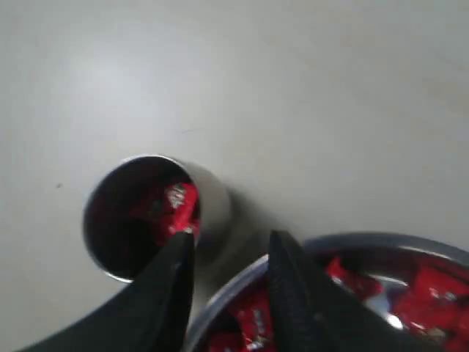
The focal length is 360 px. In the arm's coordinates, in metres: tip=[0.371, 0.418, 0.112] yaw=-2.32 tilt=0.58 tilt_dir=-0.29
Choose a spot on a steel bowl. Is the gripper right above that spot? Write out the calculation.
Steel bowl: at (388, 257)
Where the gripper would land: (280, 238)
Error right in the picture: about 0.063 m
Error up in the picture: about -0.007 m
Picture right, in the arm's axes = (cos(yaw), sin(yaw)) = (cos(-2.32), sin(-2.32)) = (-0.681, -0.732)
Picture up, in the arm's axes = (-sin(yaw), cos(yaw)) = (0.732, -0.681)
Move = error right * picture right + error up * picture up = 0.063 * (-0.681, -0.732) + (-0.007) * (0.732, -0.681) = (-0.048, -0.041) m
New position = tip + move = (0.371, 0.418) + (-0.048, -0.041) = (0.323, 0.377) m
Distance to move = sqrt((-0.048)^2 + (-0.041)^2) = 0.063 m
Lined up (within 0.02 m)? 0.063 >= 0.02, so no
